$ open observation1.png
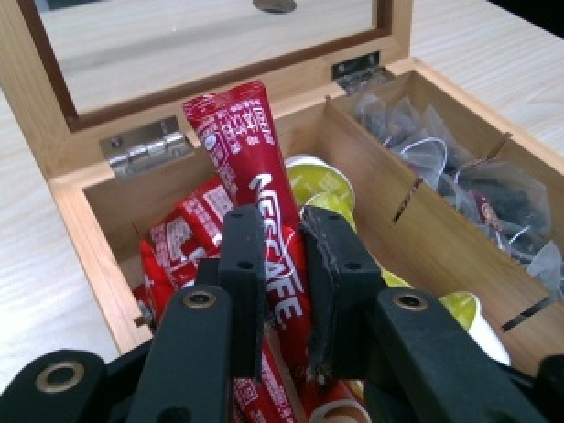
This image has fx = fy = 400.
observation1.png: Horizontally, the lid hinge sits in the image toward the left.
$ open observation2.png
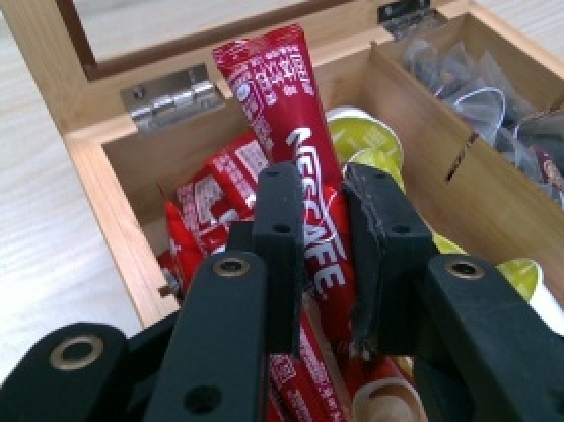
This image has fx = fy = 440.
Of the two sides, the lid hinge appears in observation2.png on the left.
